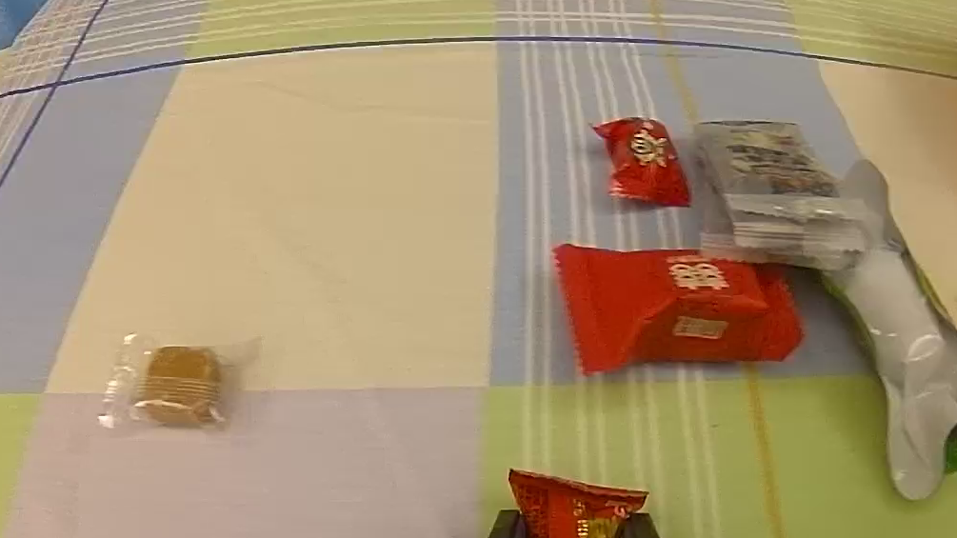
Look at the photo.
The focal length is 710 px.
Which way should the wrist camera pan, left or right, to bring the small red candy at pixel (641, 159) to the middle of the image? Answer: right
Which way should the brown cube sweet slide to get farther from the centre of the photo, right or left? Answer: left
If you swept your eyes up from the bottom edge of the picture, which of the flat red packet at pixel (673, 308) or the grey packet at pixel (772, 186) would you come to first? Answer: the flat red packet
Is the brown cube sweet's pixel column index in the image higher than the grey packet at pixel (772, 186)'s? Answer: no
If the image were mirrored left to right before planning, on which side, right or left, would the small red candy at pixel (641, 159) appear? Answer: left
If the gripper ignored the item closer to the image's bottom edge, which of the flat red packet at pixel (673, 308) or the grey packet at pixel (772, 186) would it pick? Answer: the grey packet
